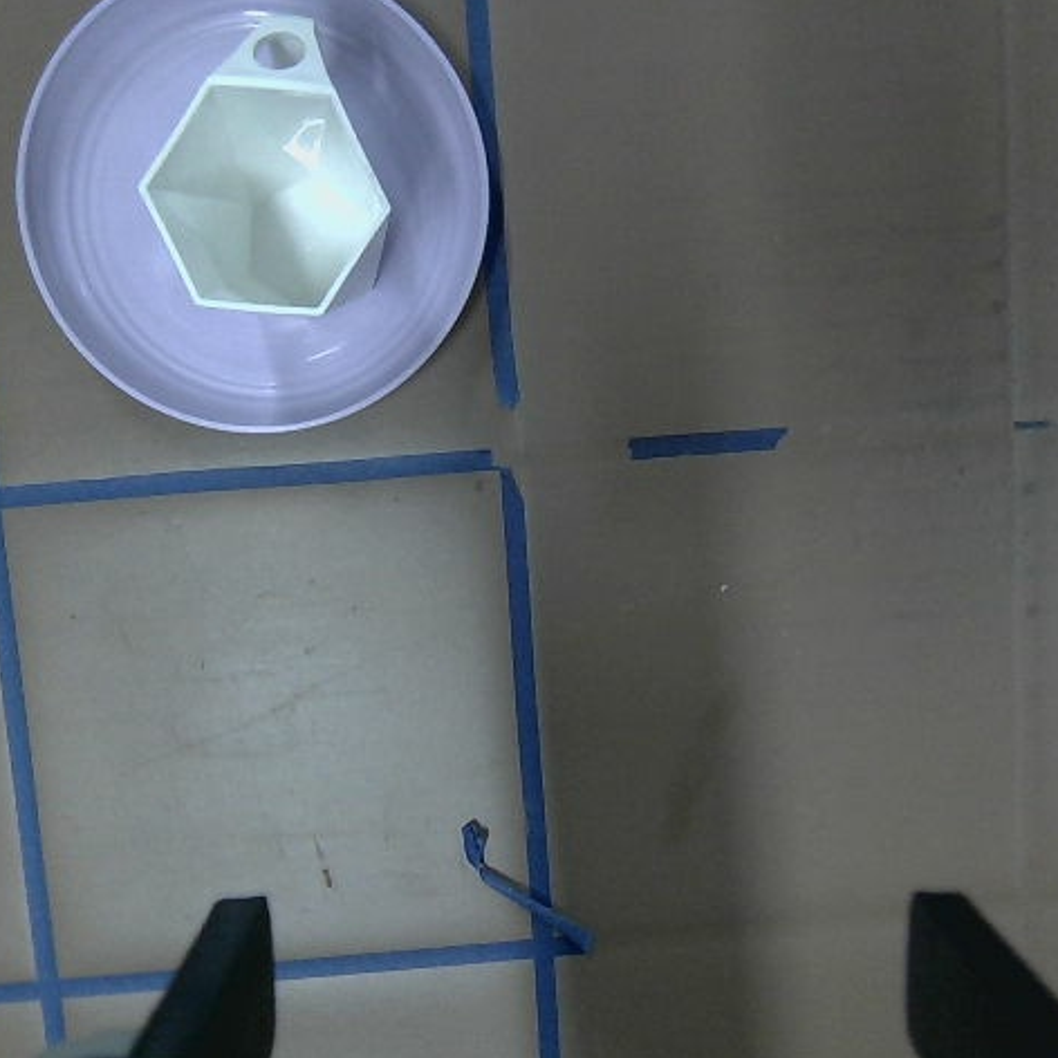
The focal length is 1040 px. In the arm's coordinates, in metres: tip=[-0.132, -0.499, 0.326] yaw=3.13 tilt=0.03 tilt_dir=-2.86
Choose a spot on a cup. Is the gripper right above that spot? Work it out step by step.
Cup: at (267, 198)
Going straight down, the gripper lands at: (520, 588)
Gap right in the picture ≈ -0.110 m
Gap up in the picture ≈ 0.178 m
Picture right, in the arm's axes = (cos(yaw), sin(yaw)) = (cos(3.13), sin(3.13)) = (-1.000, 0.012)
Picture up, in the arm's axes = (-sin(yaw), cos(yaw)) = (-0.012, -1.000)
Move = gap right × picture right + gap up × picture up = -0.110 × (-1.000, 0.012) + 0.178 × (-0.012, -1.000) = (0.108, -0.179) m
New position = tip + move = (-0.132, -0.499) + (0.108, -0.179) = (-0.024, -0.678) m
Length of the move = √(0.108² + (-0.179)²) = 0.209 m
Lined up (within 0.02 m)? 0.209 ≥ 0.02, so no
